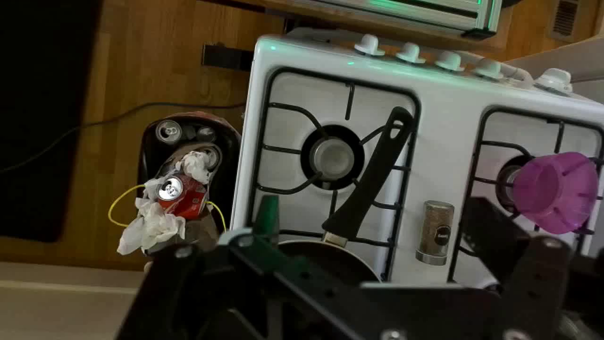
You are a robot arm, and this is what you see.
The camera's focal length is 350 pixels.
Prompt: How much distance separates the camera from the spice jar at (435, 232)?
Response: 52.7 cm

Prompt: Confirm or deny: the spice jar at (435, 232) is wider than 6 cm. (yes/no)
Response: No

Prompt: Depth of the bin at (189, 124) from the viewer?
Response: 89.1 cm

Prompt: What length does the spice jar at (435, 232) have?
Response: 9.7 cm

